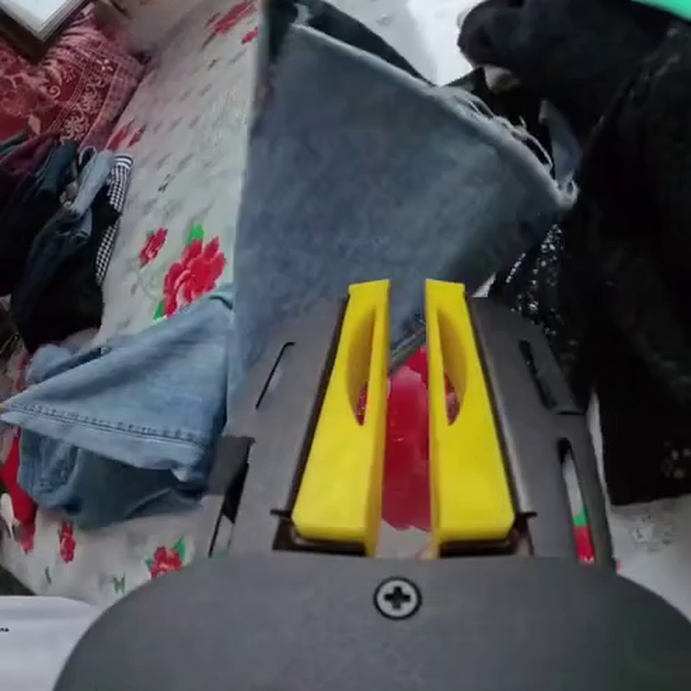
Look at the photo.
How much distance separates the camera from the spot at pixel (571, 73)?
Around 24.6 centimeters

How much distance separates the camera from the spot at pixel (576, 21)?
Around 23.8 centimeters

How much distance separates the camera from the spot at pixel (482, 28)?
Around 33.9 centimeters

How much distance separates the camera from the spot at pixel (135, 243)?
Around 72.8 centimeters

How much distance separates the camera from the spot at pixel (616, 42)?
Around 20.7 centimeters

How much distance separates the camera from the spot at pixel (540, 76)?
Around 27.7 centimeters

